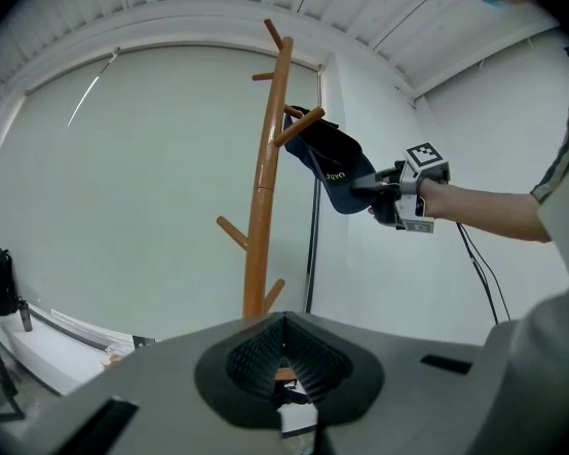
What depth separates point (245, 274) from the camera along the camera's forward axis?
0.205 metres

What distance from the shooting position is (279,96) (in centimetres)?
23.6

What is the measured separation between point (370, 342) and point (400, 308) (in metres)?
0.731

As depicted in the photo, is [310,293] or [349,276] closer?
[349,276]

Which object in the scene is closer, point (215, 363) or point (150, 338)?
point (215, 363)

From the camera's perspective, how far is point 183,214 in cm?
61.4

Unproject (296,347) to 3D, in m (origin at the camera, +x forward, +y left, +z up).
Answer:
(0.084, -0.008, -0.078)

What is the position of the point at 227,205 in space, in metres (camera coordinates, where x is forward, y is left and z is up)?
(0.680, 0.259, 0.101)

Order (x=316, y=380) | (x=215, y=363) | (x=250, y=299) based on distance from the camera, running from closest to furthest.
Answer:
(x=215, y=363), (x=316, y=380), (x=250, y=299)

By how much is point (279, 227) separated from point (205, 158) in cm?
48.7

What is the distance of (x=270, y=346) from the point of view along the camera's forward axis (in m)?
0.080

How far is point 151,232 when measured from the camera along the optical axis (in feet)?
1.840

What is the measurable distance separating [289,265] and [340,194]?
51.2cm

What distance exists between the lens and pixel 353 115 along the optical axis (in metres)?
0.652

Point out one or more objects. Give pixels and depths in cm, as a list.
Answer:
- cap (328, 161): 36.9 cm

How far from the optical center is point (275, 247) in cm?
74.5

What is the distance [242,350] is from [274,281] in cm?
70.7

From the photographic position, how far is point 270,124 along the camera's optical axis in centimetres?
22.4
